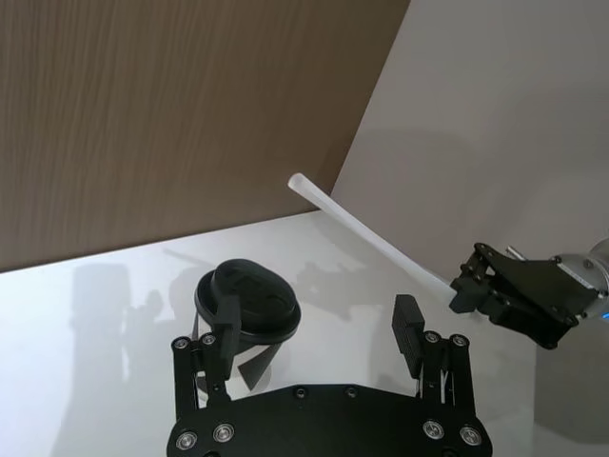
What's the camera's distance to the cup near (249, 300)?
29.4 cm

Taking point (355, 407) as the closer one, how much farther is point (197, 247)?
41.7 cm

How far off is point (282, 30) from whoever took this picture?
51.0 cm

Which is the more distant of point (449, 243) and point (45, 349)?
point (449, 243)

